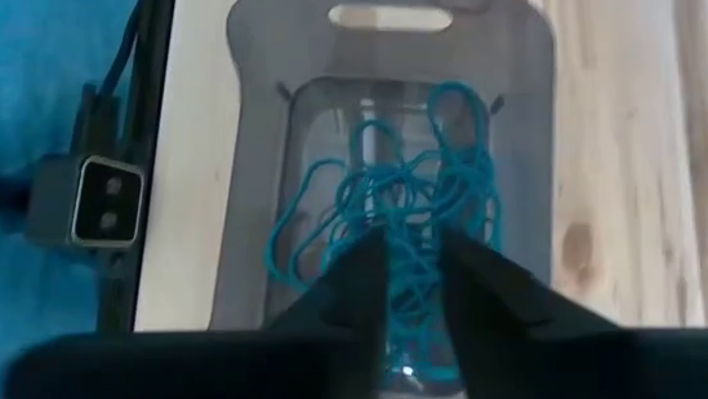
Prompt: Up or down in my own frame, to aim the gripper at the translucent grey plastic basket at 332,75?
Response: up

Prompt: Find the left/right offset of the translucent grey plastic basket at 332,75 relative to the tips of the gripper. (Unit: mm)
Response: 38 mm left

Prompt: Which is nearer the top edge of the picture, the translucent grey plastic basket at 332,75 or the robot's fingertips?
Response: the translucent grey plastic basket at 332,75

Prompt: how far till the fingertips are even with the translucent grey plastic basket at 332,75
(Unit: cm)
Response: 15.9 cm

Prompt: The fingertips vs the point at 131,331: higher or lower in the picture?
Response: higher

